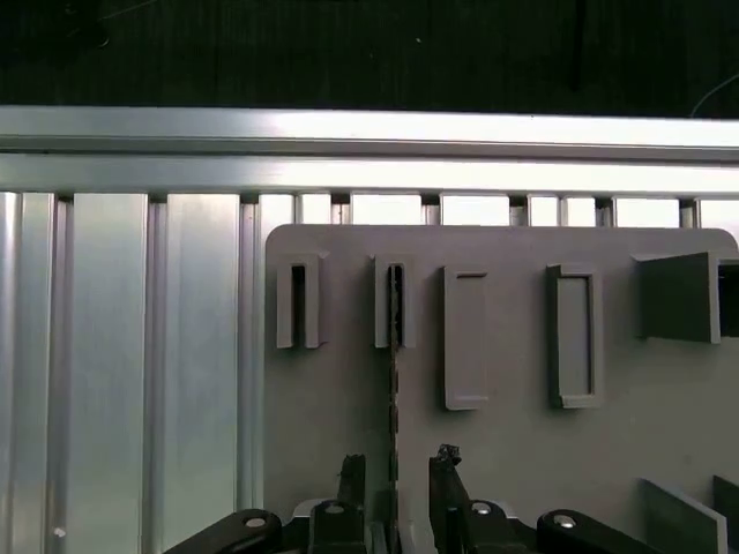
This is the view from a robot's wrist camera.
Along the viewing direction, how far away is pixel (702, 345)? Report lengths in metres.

0.199 metres

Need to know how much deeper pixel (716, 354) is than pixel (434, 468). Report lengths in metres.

0.050 metres

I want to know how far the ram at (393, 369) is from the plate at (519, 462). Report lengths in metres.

0.071 metres

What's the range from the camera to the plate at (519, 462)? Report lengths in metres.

0.193 metres

